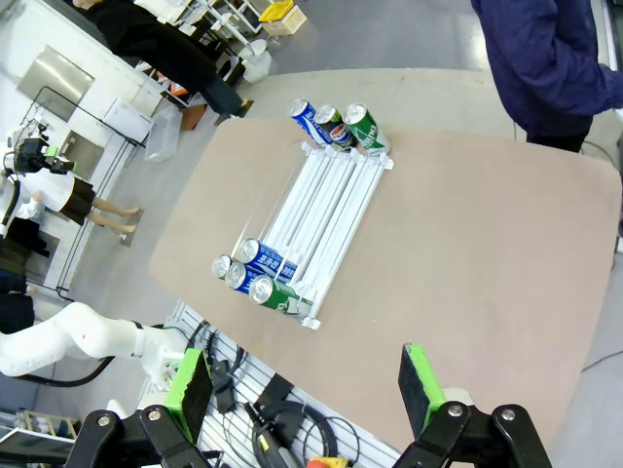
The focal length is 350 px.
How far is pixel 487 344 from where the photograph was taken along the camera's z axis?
1.650 ft

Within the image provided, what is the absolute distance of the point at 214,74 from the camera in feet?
7.645

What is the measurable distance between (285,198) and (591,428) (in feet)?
4.460

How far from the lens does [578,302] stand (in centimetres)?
44.0

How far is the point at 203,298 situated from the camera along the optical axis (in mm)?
896

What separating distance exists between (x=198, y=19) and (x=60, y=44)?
6.462ft

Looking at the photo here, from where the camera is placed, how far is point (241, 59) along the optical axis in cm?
280.2

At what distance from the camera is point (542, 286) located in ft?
1.587

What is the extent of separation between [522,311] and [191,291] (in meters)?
0.802

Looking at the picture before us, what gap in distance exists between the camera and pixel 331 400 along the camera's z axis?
2.001 feet

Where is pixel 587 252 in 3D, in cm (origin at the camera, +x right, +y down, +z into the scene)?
(44.5, 1.6, 45.4)

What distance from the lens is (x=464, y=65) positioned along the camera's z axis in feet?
5.821

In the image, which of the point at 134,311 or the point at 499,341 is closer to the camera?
the point at 499,341

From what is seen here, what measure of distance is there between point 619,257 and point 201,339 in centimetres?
160.4

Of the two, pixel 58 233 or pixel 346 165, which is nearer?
pixel 346 165

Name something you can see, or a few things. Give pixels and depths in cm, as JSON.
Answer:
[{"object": "rack", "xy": [326, 200], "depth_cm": 77.6}]

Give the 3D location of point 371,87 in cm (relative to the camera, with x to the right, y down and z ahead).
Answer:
(37.7, -99.3, 211.6)

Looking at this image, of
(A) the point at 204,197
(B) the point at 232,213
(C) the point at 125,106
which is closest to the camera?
(B) the point at 232,213
